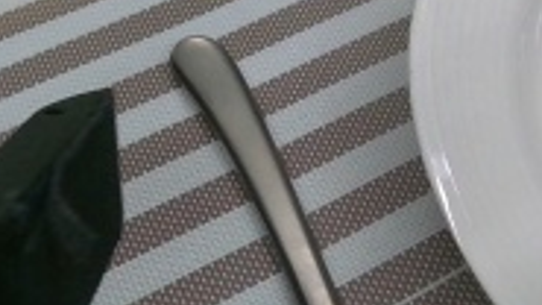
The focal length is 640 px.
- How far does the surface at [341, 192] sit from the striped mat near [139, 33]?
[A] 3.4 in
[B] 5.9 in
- [A] 3.4 in
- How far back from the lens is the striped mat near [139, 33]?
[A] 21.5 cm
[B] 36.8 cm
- [A] 21.5 cm
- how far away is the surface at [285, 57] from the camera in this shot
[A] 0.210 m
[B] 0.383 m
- [A] 0.210 m
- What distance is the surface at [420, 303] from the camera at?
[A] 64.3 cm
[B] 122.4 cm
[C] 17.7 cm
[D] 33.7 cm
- [C] 17.7 cm
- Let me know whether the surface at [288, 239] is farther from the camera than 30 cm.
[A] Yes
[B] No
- [B] No
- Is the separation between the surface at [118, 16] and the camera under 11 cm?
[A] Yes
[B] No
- [B] No
